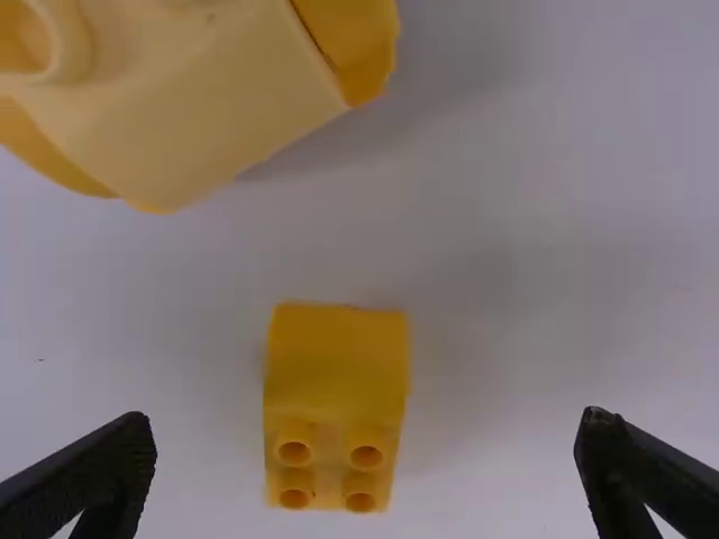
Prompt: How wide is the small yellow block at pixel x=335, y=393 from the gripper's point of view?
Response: About 2.9 centimeters across.

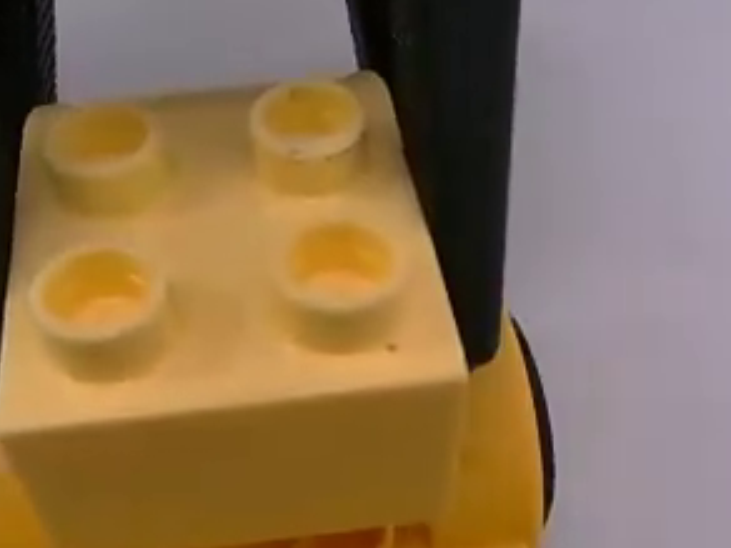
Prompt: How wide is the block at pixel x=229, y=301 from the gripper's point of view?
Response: About 3.2 centimeters across.

